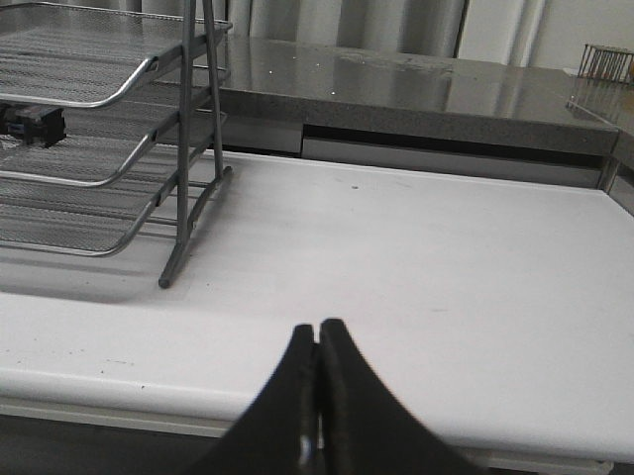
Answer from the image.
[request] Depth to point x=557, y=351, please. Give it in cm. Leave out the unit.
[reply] 40.3
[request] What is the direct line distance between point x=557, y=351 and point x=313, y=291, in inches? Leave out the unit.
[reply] 8.2
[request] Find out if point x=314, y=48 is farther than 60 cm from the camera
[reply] yes
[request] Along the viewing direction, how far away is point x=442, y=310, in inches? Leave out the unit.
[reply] 17.3
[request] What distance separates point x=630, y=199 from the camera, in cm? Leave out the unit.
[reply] 67.6
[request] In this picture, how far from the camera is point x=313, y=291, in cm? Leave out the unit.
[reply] 44.7
